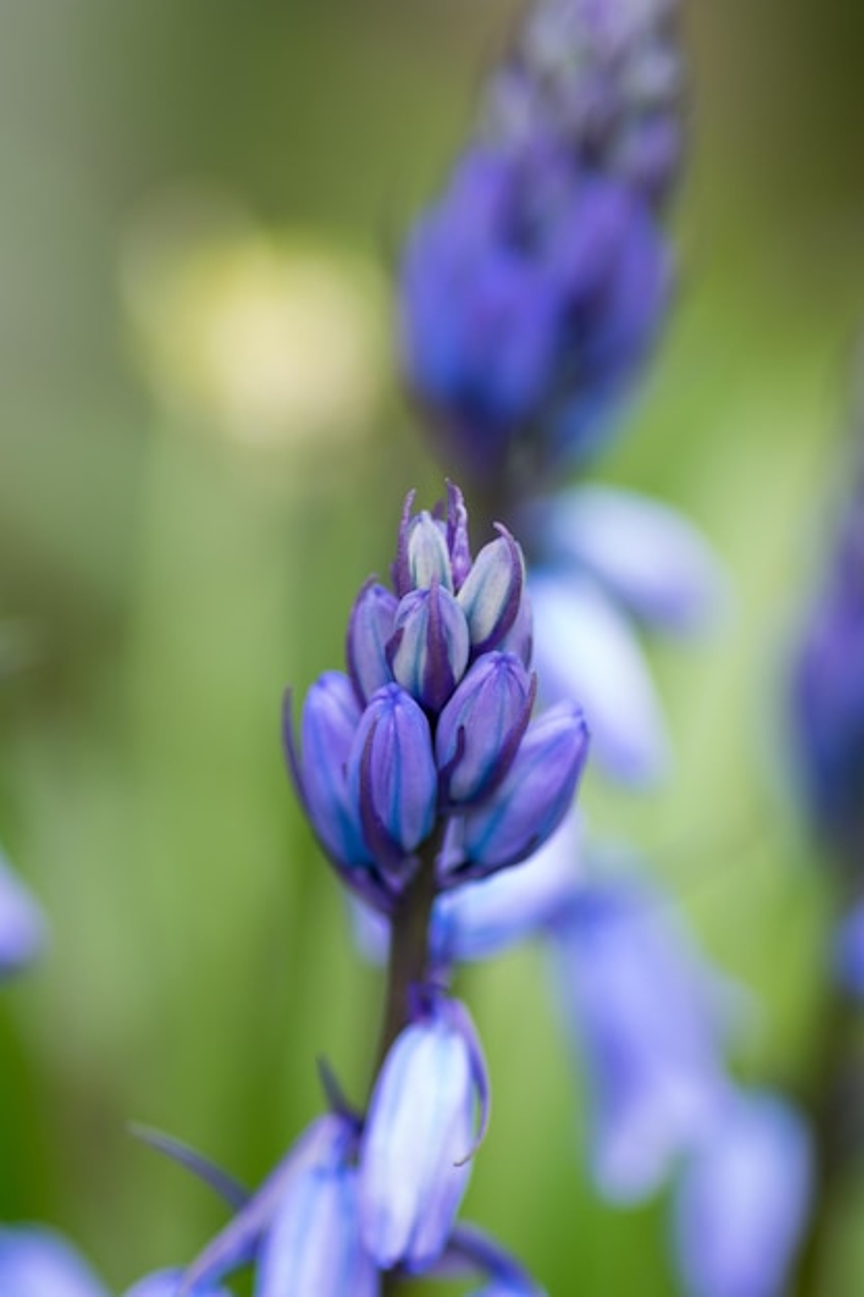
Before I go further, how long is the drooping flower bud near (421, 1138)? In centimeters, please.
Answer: The length of the drooping flower bud near (421, 1138) is about 1.7 centimeters.
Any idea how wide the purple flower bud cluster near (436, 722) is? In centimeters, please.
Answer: To fit around the purple flower bud cluster near (436, 722), the fingers should spread 1.8 centimeters.
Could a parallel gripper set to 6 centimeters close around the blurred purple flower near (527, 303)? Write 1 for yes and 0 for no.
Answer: 1
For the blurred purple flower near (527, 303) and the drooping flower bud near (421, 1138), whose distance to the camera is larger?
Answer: Between the blurred purple flower near (527, 303) and the drooping flower bud near (421, 1138), the more distant from the lens is the blurred purple flower.
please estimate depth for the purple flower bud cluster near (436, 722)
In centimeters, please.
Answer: Along the camera's viewing axis, the purple flower bud cluster near (436, 722) is 19.0 centimeters out.
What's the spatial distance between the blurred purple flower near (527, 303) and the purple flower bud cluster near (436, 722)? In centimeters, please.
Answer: A string stretched from the blurred purple flower near (527, 303) to the purple flower bud cluster near (436, 722) would measure 8.3 centimeters.
